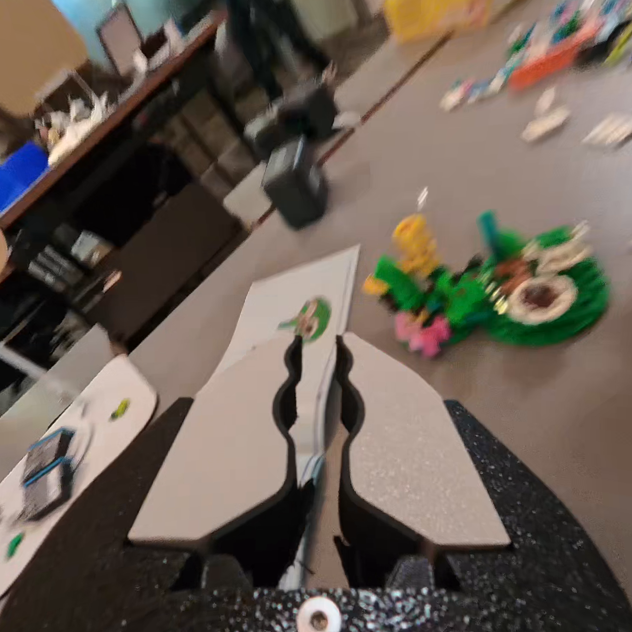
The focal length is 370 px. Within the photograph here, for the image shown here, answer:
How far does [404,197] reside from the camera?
35.7 cm

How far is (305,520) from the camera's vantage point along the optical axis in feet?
0.62

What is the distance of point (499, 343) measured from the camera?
20.7 cm

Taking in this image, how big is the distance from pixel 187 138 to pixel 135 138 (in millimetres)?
2506

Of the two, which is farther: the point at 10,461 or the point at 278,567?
the point at 10,461

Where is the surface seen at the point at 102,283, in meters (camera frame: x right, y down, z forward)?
(-0.300, -0.041, 0.531)

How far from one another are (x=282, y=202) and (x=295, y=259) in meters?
0.06

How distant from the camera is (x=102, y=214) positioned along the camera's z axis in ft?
5.62

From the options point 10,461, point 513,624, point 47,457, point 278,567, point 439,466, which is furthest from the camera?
point 10,461

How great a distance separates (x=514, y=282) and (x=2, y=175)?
1963 millimetres

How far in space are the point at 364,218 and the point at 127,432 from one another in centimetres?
30.3

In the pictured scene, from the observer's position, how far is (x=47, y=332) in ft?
5.88

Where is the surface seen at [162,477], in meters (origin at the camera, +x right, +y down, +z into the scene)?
(-0.030, 0.032, 0.070)

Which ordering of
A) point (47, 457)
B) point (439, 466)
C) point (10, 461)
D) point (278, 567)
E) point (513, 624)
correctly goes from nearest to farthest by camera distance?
point (513, 624) < point (439, 466) < point (278, 567) < point (47, 457) < point (10, 461)

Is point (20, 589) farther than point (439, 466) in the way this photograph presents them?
No

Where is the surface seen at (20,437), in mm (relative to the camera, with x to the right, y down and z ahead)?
(-388, 162, 469)

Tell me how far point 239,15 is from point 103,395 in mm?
3754

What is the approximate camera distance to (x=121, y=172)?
1.59m

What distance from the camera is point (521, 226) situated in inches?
10.18

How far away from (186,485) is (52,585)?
0.02 m

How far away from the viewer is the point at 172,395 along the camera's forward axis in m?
0.35

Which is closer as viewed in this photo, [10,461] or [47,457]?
[47,457]

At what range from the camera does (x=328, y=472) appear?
208 mm
